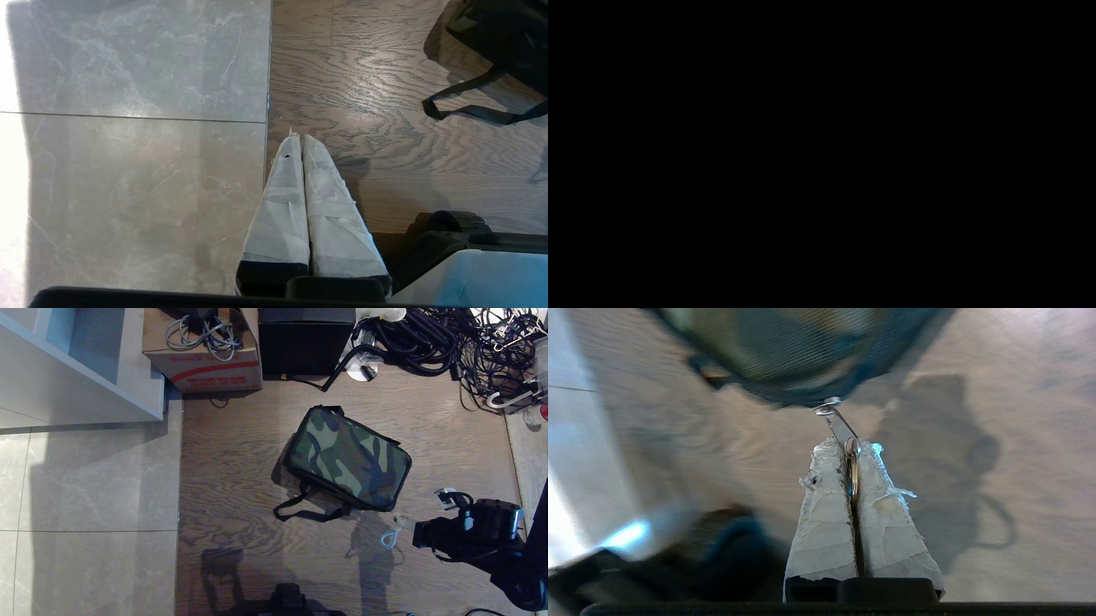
Q: How far is point column 656, row 372 from me, looking through this camera? Answer in a sentence.
A: The distance from the camera to point column 656, row 372 is 0.415m.
Q: Distance between point column 720, row 497 and point column 587, row 431 please
Answer in a sentence.
A: A straight line from point column 720, row 497 to point column 587, row 431 would be 0.364m long.
Q: What's the camera depth reading for point column 984, row 408? Tell me briefly.
A: Point column 984, row 408 appears at a camera distance of 0.248m.
Q: Of point column 720, row 497 and point column 565, row 423, which is a longer way from the camera? Answer in a sentence.
A: Comparing point column 565, row 423 and point column 720, row 497, the more distant object is point column 565, row 423.
Q: Depth reading at point column 587, row 431? Answer in a sentence.
A: From where the picture was taken, point column 587, row 431 is about 0.585m away.
